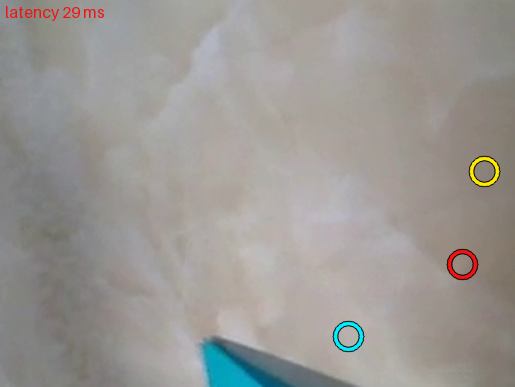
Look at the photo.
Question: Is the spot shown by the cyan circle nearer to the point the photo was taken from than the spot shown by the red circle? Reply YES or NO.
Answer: NO

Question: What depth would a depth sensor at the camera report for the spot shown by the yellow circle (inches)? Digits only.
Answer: 3.5

